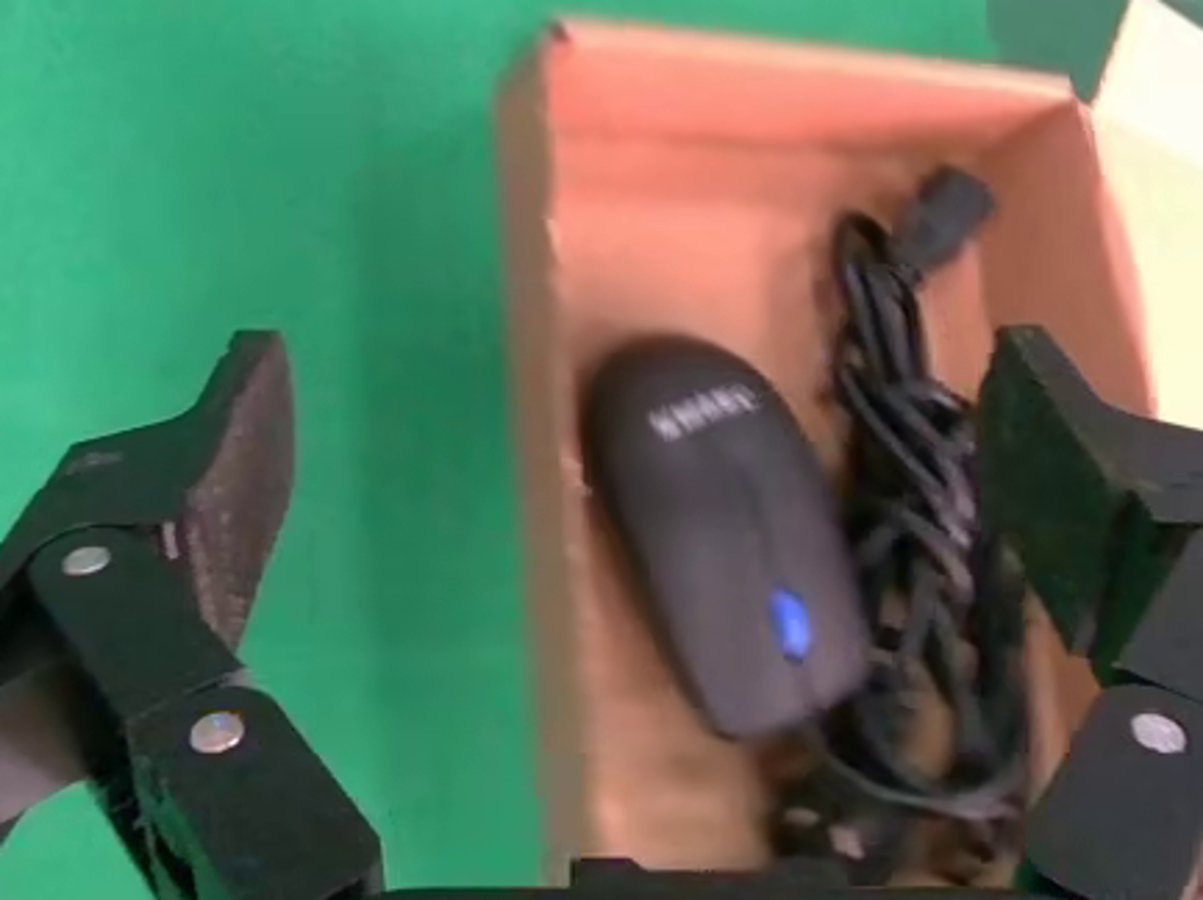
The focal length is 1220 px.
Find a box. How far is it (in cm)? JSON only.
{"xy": [1201, 240], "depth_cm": 40.8}
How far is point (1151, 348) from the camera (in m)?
0.35
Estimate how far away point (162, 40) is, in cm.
32.4
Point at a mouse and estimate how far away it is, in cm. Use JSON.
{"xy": [701, 462], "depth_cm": 30.2}
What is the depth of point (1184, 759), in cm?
8.3
